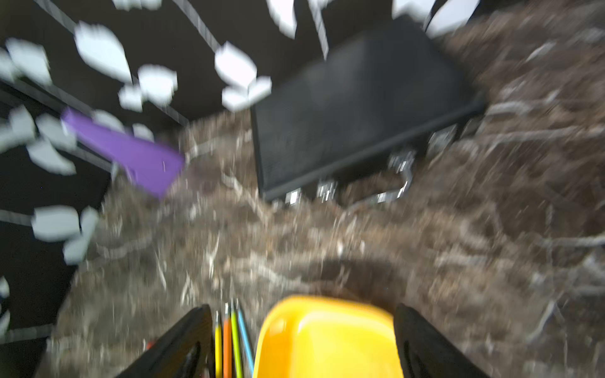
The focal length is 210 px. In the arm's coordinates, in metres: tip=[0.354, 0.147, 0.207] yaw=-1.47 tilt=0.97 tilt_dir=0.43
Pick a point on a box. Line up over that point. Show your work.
Box: at (327, 337)
Going straight down, the gripper lands at: (369, 304)
Gap right in the picture ≈ -0.054 m
Gap up in the picture ≈ -0.036 m
Picture right, in the arm's axes = (cos(yaw), sin(yaw)) = (cos(-1.47), sin(-1.47)) = (0.101, -0.995)
Picture up, in the arm's axes = (-sin(yaw), cos(yaw)) = (0.995, 0.101)
Move = gap right × picture right + gap up × picture up = -0.054 × (0.101, -0.995) + (-0.036) × (0.995, 0.101) = (-0.041, 0.050) m
Goal = tip + move = (0.354, 0.147) + (-0.041, 0.050) = (0.313, 0.197) m
Length of the move = √((-0.041)² + 0.050²) = 0.065 m
Lined up before moving (within 0.02 m)? 0.065 ≥ 0.02, so no
